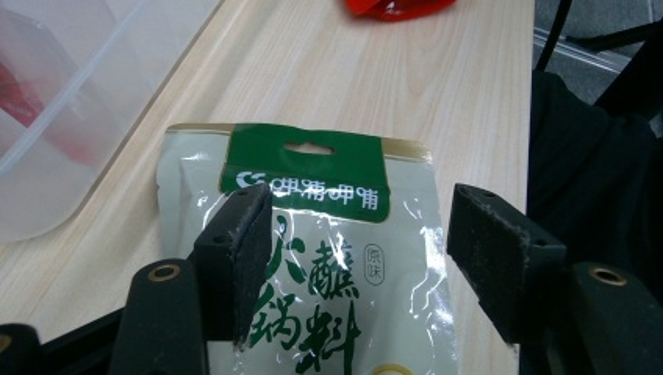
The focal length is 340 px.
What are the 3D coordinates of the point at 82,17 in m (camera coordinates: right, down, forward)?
(-0.092, -0.063, 0.125)

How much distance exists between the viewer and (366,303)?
13.3cm

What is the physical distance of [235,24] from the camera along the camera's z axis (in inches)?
7.78

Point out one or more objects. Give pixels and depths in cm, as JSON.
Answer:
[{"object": "green header", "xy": [347, 164], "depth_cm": 15.8}]

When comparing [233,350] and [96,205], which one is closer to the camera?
[233,350]

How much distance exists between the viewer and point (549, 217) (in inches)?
9.90

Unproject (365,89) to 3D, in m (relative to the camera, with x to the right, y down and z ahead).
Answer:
(0.020, -0.054, 0.189)

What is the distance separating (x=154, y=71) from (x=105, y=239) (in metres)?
0.078

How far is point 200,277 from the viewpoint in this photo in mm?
69

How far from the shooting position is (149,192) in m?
0.150

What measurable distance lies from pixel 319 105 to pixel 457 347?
13.1 cm

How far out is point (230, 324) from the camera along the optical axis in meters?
0.070

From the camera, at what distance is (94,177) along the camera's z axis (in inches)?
5.56

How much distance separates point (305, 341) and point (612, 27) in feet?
5.873

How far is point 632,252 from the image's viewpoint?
0.229m

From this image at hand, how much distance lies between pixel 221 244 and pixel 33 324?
4.37 inches

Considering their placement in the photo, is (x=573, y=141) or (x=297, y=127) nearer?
(x=297, y=127)
